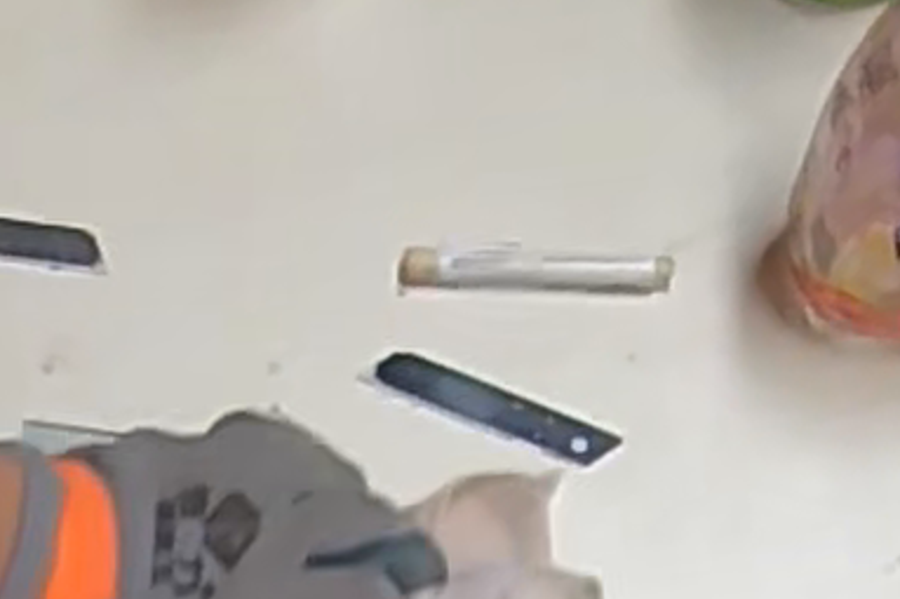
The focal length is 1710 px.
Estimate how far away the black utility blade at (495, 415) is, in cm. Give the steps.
Endpoints: (378, 361), (611, 454)
Real size ≈ 9.1 cm
Size in pixels = √((611 − 378)² + (454 − 361)²) = 251 px
Depth = focal length × real size ÷ size in pixels = 1710 × 9.1 ÷ 251 = 62.0 cm
